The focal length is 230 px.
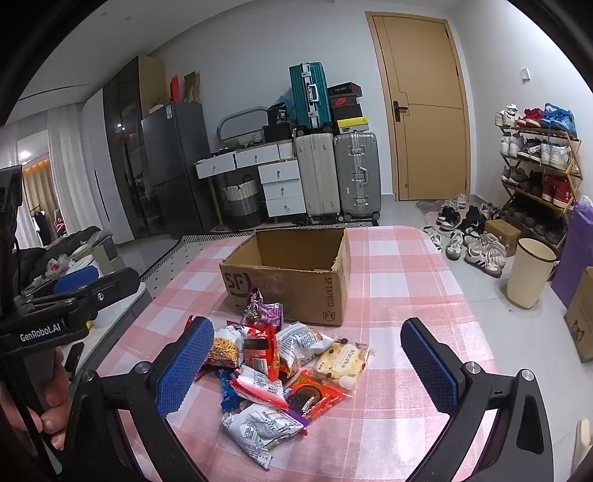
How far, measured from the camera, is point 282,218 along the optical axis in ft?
8.78

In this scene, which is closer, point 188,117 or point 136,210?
point 188,117

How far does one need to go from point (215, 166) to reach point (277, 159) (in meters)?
0.79

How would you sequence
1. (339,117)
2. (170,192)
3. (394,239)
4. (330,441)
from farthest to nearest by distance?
(170,192) → (339,117) → (394,239) → (330,441)

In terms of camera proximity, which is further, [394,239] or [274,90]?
[274,90]

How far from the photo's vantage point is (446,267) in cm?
51.1

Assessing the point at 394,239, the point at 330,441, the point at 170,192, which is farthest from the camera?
the point at 170,192

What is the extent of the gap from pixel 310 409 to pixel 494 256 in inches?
60.36

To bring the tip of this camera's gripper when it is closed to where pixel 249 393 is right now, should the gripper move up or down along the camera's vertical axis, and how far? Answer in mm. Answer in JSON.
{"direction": "down", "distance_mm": 125}

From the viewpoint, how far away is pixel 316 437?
0.738ft

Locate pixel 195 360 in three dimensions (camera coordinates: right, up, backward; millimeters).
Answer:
(-49, -45, -84)

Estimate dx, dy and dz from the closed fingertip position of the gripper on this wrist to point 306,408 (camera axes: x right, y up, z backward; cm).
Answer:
(-0.1, -15.8, -12.0)

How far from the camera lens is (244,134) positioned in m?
2.69

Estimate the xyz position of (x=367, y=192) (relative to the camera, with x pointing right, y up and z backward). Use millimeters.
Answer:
(612, 665, -2178)

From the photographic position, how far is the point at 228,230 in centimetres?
276.2

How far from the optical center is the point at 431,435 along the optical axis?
7.59 inches

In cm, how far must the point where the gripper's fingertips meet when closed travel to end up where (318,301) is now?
27.6

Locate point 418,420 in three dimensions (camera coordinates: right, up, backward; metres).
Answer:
(0.148, -0.215, -0.217)

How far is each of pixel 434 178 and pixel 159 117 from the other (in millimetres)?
3756

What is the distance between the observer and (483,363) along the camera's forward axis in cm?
25.1

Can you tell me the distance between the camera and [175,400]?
0.06 m

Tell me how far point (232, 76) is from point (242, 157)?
1384 mm

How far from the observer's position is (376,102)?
7.370ft

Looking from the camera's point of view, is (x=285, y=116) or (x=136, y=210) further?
(x=136, y=210)

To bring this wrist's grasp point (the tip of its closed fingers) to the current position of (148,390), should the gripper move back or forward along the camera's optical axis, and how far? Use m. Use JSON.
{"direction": "back", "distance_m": 0.076}

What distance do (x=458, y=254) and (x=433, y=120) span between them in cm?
197.0

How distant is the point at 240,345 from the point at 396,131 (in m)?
2.96
